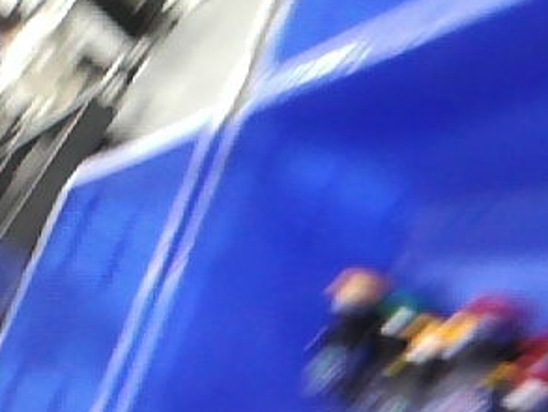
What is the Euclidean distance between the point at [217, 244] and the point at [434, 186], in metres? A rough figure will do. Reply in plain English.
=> In the real scene, the point at [217, 244] and the point at [434, 186] are separated by 0.16 m, point to point.
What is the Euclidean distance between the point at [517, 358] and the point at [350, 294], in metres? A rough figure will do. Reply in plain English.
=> In the real scene, the point at [517, 358] and the point at [350, 294] are separated by 0.15 m, point to point.
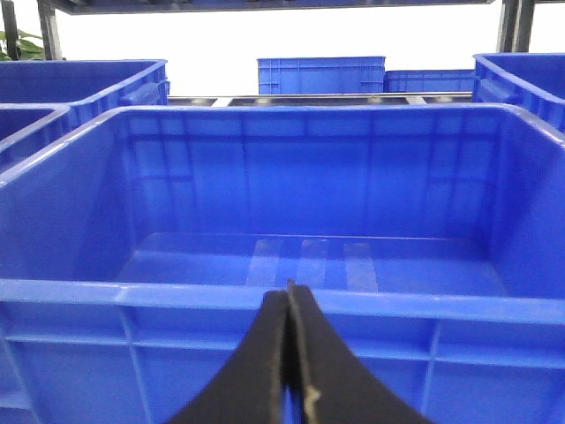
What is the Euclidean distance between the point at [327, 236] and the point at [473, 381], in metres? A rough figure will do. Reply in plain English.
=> In the real scene, the point at [327, 236] and the point at [473, 381] are separated by 0.33 m, point to point.
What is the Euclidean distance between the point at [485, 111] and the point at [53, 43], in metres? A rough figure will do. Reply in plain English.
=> In the real scene, the point at [485, 111] and the point at [53, 43] are separated by 2.10 m, point to point.
